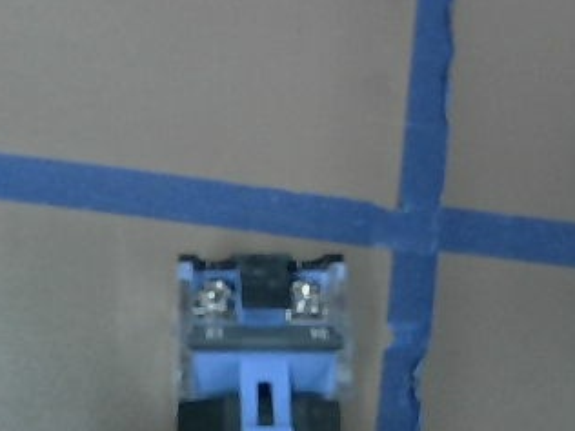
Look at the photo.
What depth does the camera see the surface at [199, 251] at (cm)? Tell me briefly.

Around 18.0 cm.

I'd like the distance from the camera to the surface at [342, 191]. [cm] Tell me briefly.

I'd say 18.7 cm.

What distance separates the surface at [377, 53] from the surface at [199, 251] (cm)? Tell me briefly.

Roughly 5.9 cm in a straight line.

